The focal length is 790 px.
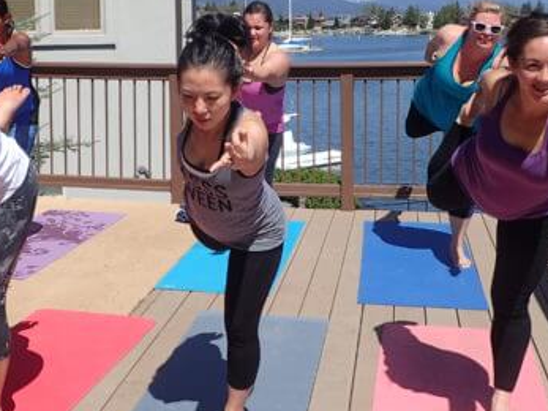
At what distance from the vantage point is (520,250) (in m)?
2.69

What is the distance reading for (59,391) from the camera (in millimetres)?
3062

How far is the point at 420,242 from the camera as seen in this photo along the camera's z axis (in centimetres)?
527

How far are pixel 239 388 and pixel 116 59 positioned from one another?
28.1 feet

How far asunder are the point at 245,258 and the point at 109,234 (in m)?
3.03

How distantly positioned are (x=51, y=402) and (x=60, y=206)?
3.40 metres

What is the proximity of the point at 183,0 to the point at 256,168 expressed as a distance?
9792 mm

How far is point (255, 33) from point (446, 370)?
197cm

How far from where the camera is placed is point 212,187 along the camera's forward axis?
2352 millimetres

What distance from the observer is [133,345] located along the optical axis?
3.52 m

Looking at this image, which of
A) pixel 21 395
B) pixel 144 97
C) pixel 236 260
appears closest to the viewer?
pixel 236 260

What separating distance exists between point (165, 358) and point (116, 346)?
25cm

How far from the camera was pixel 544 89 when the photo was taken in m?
2.35

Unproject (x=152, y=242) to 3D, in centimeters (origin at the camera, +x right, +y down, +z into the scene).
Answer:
(-80, 24, 518)

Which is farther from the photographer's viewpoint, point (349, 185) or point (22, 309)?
point (349, 185)

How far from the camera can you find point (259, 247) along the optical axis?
248 cm

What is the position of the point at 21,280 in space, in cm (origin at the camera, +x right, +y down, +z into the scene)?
(-142, 42, 439)

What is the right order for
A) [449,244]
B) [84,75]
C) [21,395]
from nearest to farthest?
[21,395] < [449,244] < [84,75]

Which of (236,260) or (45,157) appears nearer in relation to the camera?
(236,260)

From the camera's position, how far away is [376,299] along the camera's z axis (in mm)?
4190

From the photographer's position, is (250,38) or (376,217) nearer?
(250,38)

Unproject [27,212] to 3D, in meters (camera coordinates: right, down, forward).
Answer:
(-0.84, 0.03, 2.66)

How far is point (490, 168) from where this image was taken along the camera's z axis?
8.43ft
